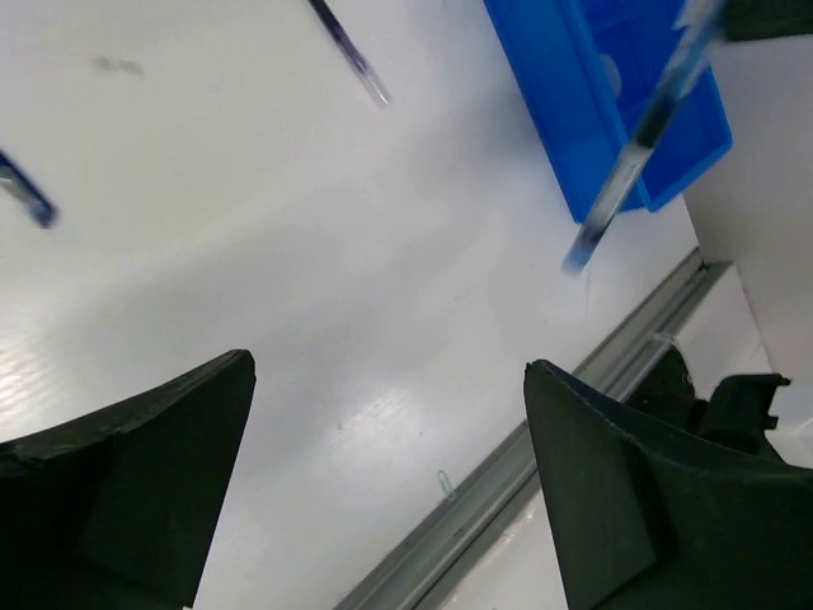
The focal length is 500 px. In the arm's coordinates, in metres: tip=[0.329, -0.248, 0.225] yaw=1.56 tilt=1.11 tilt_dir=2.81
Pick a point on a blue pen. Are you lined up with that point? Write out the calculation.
Blue pen: at (15, 181)
Where the gripper would land if lowered straight down: (223, 368)
Error right in the image ≈ -0.118 m
Error up in the image ≈ 0.100 m
Image right, in the arm's axes = (cos(yaw), sin(yaw)) = (cos(1.56), sin(1.56)) = (0.011, 1.000)
Image up, in the arm's axes = (-sin(yaw), cos(yaw)) = (-1.000, 0.011)
Move = error right × image right + error up × image up = -0.118 × (0.011, 1.000) + 0.100 × (-1.000, 0.011) = (-0.101, -0.117) m
Goal = tip + move = (0.329, -0.248) + (-0.101, -0.117) = (0.228, -0.365) m
Distance to move = √((-0.101)² + (-0.117)²) = 0.155 m
Lined up (within 0.02 m)? 0.155 ≥ 0.02, so no
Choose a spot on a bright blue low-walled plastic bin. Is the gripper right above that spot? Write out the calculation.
Bright blue low-walled plastic bin: at (588, 60)
Where the gripper would land if lowered straight down: (223, 368)
Error right in the image ≈ 0.262 m
Error up in the image ≈ 0.264 m
Image right, in the arm's axes = (cos(yaw), sin(yaw)) = (cos(1.56), sin(1.56)) = (0.011, 1.000)
Image up, in the arm's axes = (-sin(yaw), cos(yaw)) = (-1.000, 0.011)
Move = error right × image right + error up × image up = 0.262 × (0.011, 1.000) + 0.264 × (-1.000, 0.011) = (-0.261, 0.265) m
Goal = tip + move = (0.329, -0.248) + (-0.261, 0.265) = (0.068, 0.017) m
Distance to move = √((-0.261)² + 0.265²) = 0.372 m
Lined up (within 0.02 m)? 0.372 ≥ 0.02, so no
